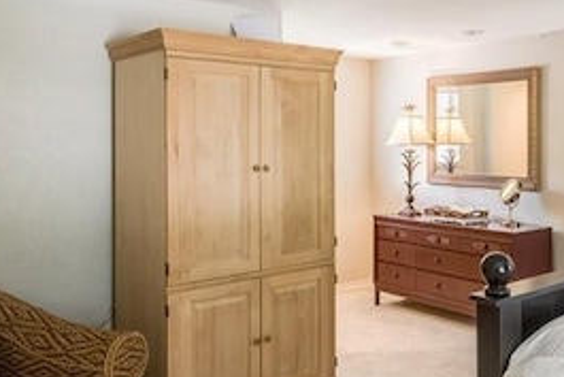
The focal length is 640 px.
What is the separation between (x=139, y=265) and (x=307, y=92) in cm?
120

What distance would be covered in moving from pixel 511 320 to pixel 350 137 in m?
4.28

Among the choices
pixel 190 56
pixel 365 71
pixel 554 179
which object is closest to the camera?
pixel 190 56

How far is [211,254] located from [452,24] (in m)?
2.18

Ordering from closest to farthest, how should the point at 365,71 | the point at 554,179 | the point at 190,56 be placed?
the point at 190,56 < the point at 554,179 < the point at 365,71

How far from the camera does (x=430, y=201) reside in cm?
558

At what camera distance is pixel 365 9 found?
146 inches

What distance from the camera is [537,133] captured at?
4.51 metres

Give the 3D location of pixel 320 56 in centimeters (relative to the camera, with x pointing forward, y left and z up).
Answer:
(344, -22, 72)

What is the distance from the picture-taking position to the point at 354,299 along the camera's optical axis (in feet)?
18.9

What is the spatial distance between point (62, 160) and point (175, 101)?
2.43ft

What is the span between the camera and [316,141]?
352 centimetres

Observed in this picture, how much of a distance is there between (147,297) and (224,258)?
39 cm

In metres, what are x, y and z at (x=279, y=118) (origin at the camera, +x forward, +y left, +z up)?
(3.38, -0.01, 0.37)

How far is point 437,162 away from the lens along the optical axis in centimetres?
545

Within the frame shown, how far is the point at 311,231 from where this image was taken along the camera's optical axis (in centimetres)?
353

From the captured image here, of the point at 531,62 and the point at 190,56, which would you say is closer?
the point at 190,56

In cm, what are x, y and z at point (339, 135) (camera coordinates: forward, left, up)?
(600, -57, 51)

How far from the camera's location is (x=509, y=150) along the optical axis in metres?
4.76

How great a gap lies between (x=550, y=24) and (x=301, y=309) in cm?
244

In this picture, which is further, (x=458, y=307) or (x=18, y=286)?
(x=458, y=307)

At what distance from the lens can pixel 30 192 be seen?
3397mm
